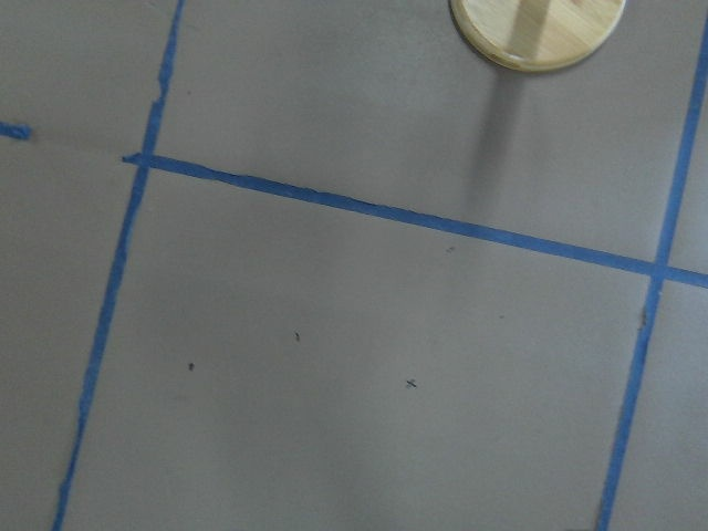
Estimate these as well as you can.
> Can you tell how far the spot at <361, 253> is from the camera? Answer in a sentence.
The estimated depth of the spot at <361, 253> from the camera is 15.3 inches.
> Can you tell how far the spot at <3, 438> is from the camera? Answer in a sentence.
The estimated depth of the spot at <3, 438> from the camera is 15.1 inches.
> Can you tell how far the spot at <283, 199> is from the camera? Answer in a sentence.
The estimated depth of the spot at <283, 199> from the camera is 15.3 inches.
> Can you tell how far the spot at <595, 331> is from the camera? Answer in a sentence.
The estimated depth of the spot at <595, 331> from the camera is 15.3 inches.
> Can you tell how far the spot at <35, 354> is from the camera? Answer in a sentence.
The estimated depth of the spot at <35, 354> from the camera is 15.2 inches.
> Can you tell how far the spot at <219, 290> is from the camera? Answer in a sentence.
The estimated depth of the spot at <219, 290> from the camera is 15.2 inches.
